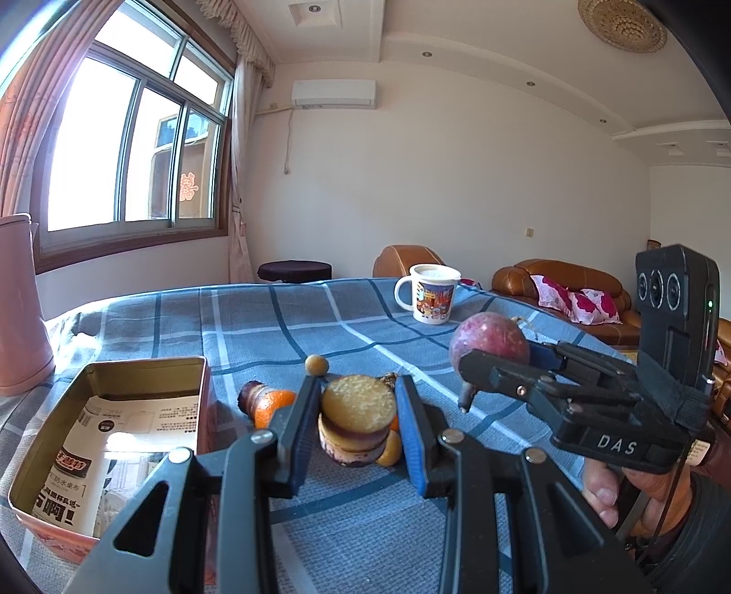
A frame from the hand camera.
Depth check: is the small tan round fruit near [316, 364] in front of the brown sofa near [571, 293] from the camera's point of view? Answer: Yes.
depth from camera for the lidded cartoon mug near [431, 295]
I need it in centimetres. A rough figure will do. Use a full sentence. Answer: The lidded cartoon mug near [431, 295] appears at a camera distance of 50cm.
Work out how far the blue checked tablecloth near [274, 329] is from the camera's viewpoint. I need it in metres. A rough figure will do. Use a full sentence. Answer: From the lens, the blue checked tablecloth near [274, 329] is about 0.43m away.
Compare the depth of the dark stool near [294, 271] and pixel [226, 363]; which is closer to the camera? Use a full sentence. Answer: Between pixel [226, 363] and the dark stool near [294, 271], the nearer to the camera turns out to be pixel [226, 363].
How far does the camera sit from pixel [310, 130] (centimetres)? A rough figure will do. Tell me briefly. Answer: The estimated depth of pixel [310, 130] from the camera is 223cm.
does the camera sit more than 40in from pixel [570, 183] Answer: Yes.
